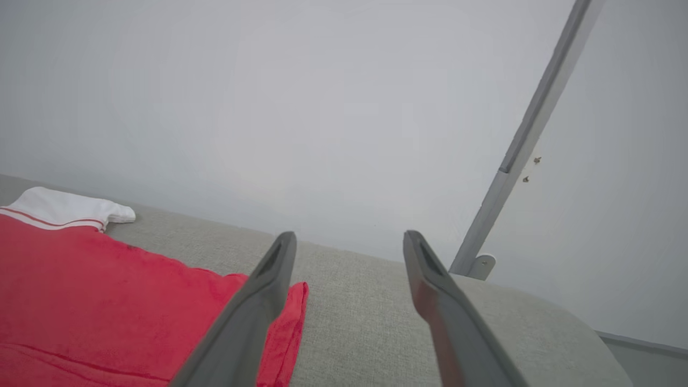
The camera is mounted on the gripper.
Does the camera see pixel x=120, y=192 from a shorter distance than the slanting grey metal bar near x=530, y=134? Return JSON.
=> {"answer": false}
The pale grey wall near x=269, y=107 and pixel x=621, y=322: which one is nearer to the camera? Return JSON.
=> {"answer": "pale grey wall near x=269, y=107"}
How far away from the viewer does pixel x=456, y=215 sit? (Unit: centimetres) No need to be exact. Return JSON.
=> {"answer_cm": 49}
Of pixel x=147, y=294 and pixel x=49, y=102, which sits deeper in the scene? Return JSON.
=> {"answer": "pixel x=49, y=102"}
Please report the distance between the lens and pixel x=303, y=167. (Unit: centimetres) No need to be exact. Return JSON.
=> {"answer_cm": 49}
